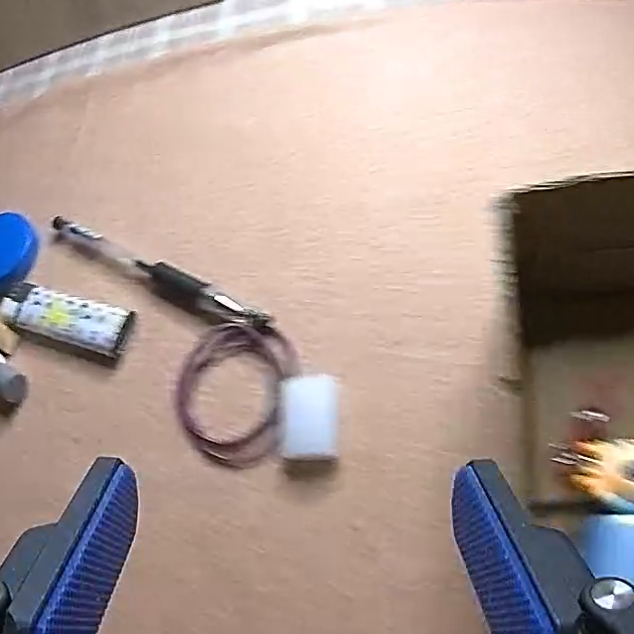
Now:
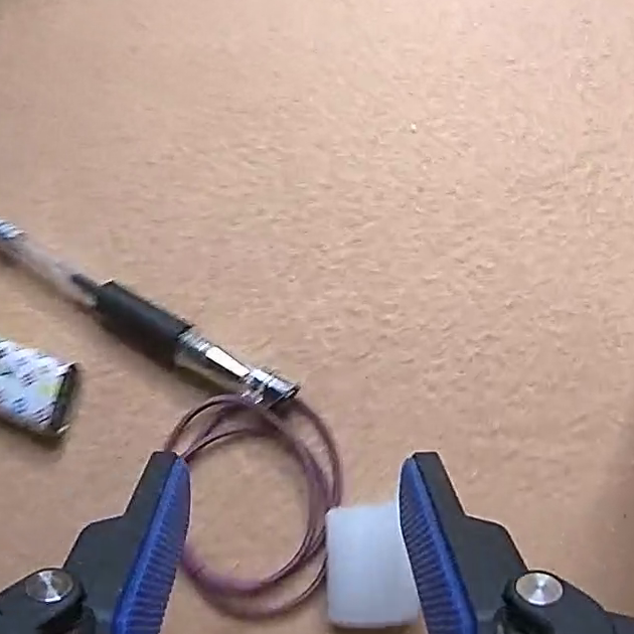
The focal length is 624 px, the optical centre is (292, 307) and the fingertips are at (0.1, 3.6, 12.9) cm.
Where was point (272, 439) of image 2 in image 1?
[255, 352]
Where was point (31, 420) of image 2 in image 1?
[100, 344]
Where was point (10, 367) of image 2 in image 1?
[89, 313]
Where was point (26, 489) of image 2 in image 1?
[89, 395]
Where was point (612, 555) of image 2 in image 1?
[478, 424]
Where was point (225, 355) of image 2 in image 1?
[229, 300]
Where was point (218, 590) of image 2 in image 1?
[210, 448]
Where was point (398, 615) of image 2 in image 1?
[323, 449]
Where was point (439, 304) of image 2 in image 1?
[365, 271]
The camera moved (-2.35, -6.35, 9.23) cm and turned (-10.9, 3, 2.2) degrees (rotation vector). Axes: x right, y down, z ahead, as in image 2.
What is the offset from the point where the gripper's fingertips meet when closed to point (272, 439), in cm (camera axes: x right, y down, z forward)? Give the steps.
Same point in image 1: (255, 352)
Lens distortion: small
With the camera's turn undone = (255, 352) rotated by (10.9, -3, -2.2) degrees = (221, 235)
Shift in y = 235 − 439 = -204 px
Pixels from centre = 235 − 307 = -72 px
Depth = (focal length × move down − pixels from centre × move ahead) ÷ shift = (624 × (-6.35) − (-72) × 9.23) ÷ (-204) = (-3962.4 − (-664.56)) ÷ (-204) = -3297.84 ÷ (-204) = 16.2 cm
Right of the camera = (x − centre x) × depth ÷ focal length = (272 − 292) × 16.2 ÷ 624 = -0.5 cm
Down from the camera = (y − centre y) × depth ÷ focal length = (439 − 307) × 16.2 ÷ 624 = 3.4 cm
Offset = (right, down, depth) − fingertips = (-0.5, 3.4, 16.2) − (0.1, 3.6, 12.9) = (-0.6, -0.2, 3.3) cm
Between the fingers? no
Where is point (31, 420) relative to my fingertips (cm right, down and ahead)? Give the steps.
Same point in image 1: (100, 344)
Lens distortion: significant, but it mostly cancels in the depth
With the camera's turn undone = (100, 344) rotated by (10.9, -3, -2.2) degrees = (62, 233)
Shift in y = 233 − 420 = -187 px
Pixels from centre = 233 − 307 = -74 px
Depth = (focal length × move down − pixels from centre × move ahead) ÷ shift = (624 × (-6.35) − (-74) × 9.23) ÷ (-187) = (-3962.4 − (-683.02)) ÷ (-187) = -3279.38 ÷ (-187) = 17.5 cm
Right of the camera ≈ -7.9 cm
Down from the camera ≈ 3.4 cm
Offset = (right, down, depth) − fingertips = (-7.9, 3.4, 17.5) − (0.1, 3.6, 12.9) = (-8.0, -0.2, 4.6) cm
Between the fingers? no
